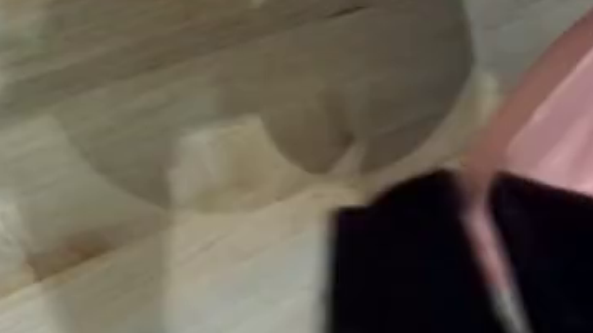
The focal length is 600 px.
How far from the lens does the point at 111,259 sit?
0.346 metres

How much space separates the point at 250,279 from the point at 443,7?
0.728ft

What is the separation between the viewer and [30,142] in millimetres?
303

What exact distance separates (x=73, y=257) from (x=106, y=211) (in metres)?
0.030

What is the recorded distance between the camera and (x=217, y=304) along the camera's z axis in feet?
1.285

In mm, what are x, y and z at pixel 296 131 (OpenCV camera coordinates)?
(0, -22, 375)

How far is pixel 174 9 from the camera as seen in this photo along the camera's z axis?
1.026 ft

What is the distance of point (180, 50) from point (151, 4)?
0.028m

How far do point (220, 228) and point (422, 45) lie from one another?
0.179 m

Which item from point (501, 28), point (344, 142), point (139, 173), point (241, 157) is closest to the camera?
point (139, 173)

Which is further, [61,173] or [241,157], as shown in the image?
[241,157]

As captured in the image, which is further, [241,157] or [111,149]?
[241,157]

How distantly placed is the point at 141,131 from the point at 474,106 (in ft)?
0.811

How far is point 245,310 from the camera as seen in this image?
40.5 cm

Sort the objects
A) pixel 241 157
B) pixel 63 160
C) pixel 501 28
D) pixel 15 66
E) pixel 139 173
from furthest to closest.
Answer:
pixel 501 28 > pixel 241 157 > pixel 139 173 > pixel 63 160 > pixel 15 66

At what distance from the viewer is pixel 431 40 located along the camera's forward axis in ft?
1.314

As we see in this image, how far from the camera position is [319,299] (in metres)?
0.434

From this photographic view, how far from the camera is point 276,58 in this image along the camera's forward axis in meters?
0.350

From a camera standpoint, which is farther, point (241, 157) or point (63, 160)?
point (241, 157)

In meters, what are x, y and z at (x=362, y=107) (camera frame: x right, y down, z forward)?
(0.044, -0.039, 0.393)

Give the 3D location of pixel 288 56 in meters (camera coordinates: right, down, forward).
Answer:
(-0.005, -0.065, 0.354)

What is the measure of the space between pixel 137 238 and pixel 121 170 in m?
0.043

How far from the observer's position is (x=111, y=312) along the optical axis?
1.174ft
